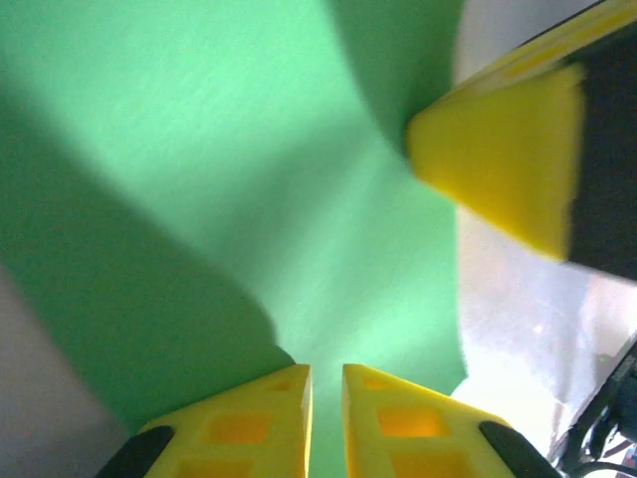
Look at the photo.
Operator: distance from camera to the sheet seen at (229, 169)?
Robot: 6.8 centimeters.
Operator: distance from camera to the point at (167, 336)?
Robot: 7.0 centimeters.
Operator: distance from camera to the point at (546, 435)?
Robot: 26.7 centimeters.
